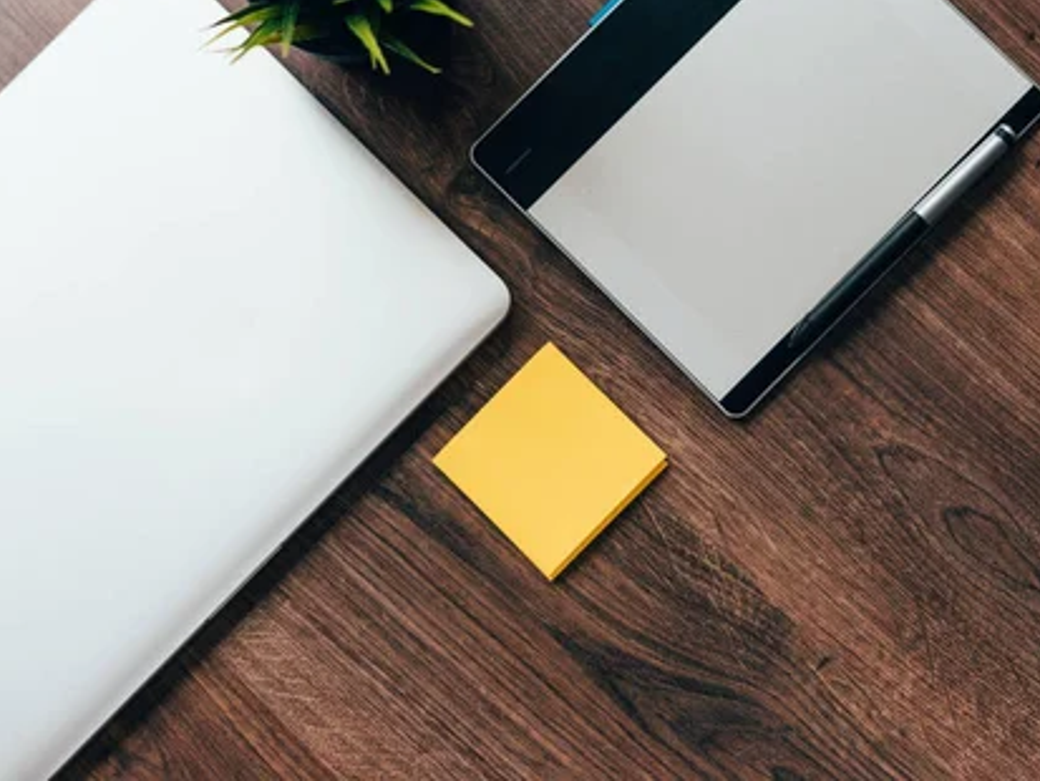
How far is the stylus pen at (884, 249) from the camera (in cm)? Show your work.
Opposite edges: (790, 348), (1010, 128)
Physical span parallel to the image plane ≈ 18.3 cm
Span in the image = √((1010 − 790)² + (348 − 128)²) = 311 px
Focal length ≈ 1210 px
Distance from the camera = focal length × physical span ÷ span in the image = 1210 × 18.3 ÷ 311 = 71.2 cm
